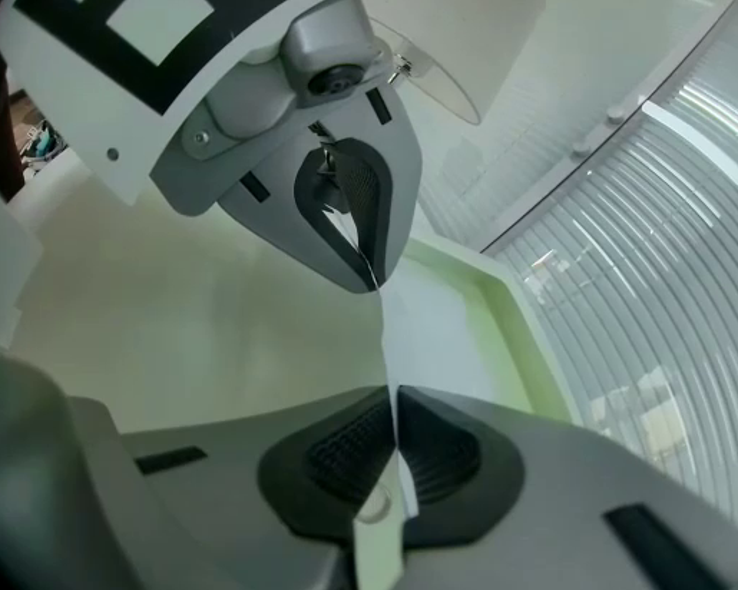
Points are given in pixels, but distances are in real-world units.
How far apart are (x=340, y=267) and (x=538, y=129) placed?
0.44 metres

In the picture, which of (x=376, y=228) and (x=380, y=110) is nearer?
(x=380, y=110)

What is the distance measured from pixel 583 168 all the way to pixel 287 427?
423 mm

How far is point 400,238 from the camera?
13.9 centimetres

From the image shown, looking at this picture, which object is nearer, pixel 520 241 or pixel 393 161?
pixel 393 161

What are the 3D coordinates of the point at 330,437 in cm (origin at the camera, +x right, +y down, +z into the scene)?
(-1.4, 4.8, 6.6)

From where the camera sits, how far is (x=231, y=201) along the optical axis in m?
0.08

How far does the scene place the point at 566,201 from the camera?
219mm

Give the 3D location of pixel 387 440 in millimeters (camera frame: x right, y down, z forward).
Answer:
(8, 76, 102)

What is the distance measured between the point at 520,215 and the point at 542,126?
191mm

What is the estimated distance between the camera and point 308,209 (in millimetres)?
102

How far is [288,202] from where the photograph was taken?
9.2 cm

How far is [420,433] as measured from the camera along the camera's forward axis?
0.278ft

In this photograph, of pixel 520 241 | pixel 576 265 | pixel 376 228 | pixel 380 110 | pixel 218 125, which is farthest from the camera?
pixel 520 241

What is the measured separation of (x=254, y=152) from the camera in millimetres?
68

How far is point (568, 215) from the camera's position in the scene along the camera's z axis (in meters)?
0.22

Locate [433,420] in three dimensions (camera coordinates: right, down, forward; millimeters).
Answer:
(24, 50, 77)

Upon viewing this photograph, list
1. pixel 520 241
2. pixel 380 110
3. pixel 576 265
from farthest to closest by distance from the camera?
pixel 520 241 → pixel 576 265 → pixel 380 110

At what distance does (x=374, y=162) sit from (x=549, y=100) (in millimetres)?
454

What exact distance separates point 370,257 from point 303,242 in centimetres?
4.9

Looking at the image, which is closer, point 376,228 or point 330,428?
point 330,428

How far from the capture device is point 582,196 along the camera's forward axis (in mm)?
200

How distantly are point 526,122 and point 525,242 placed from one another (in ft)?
0.83
